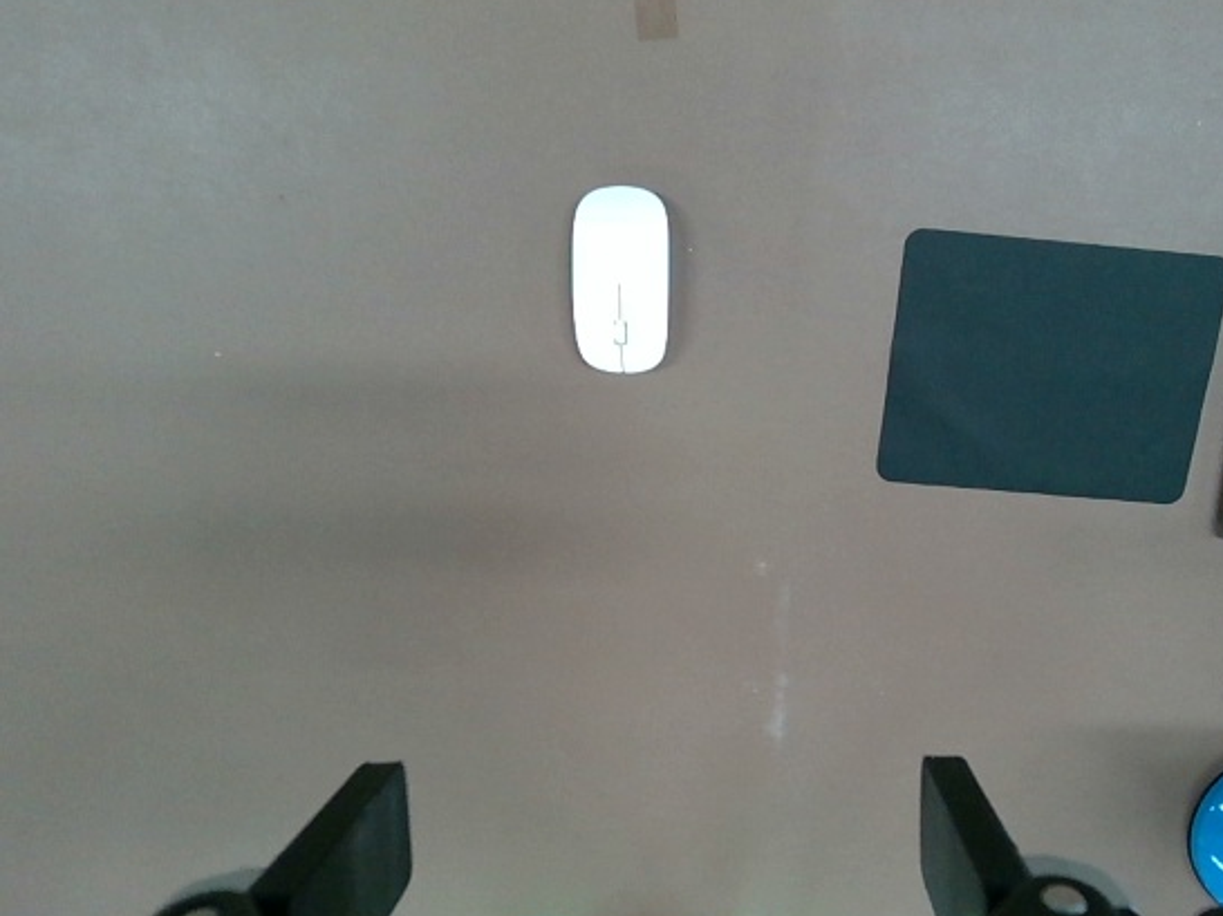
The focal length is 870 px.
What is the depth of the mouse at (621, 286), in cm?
53.1
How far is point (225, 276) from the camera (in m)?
0.541
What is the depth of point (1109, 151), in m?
0.522
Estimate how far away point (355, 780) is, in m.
0.142
